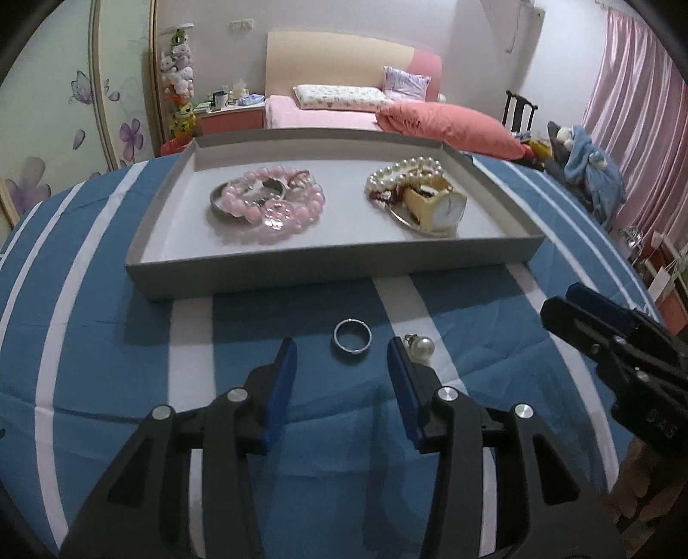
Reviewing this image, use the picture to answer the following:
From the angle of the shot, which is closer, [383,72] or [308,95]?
[308,95]

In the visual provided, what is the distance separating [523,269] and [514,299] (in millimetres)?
49

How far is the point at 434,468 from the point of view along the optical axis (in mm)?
101

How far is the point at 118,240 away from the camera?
0.559ft

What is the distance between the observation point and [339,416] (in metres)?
0.116

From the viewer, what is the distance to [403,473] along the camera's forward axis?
9.9 centimetres

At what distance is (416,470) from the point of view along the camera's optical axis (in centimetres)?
10.0

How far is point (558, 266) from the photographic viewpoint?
223 mm

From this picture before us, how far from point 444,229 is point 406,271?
0.068 m

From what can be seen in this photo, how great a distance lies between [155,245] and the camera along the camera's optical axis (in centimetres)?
15.6

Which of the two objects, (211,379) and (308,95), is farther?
(308,95)

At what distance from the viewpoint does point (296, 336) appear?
142 mm

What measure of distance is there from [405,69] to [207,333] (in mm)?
2402

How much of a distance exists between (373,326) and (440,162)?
0.915 feet

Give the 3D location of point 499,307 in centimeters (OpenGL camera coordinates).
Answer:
(11.7, -2.0, -17.3)

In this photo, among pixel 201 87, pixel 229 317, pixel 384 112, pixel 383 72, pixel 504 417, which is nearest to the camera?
pixel 504 417

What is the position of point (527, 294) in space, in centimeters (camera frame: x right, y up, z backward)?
(15.8, -1.2, -18.6)
